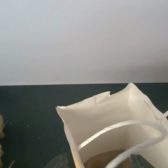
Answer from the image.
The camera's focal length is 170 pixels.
[request] Could you work out how far sideways the hand has to go to line up with the bag at (104,111) (mm)?
[reply] 10mm right
[request] Forward distance along the tool axis, fingertips to the bag at (104,111)?
[A] 291mm
[B] 581mm
[C] 146mm
[reply] C
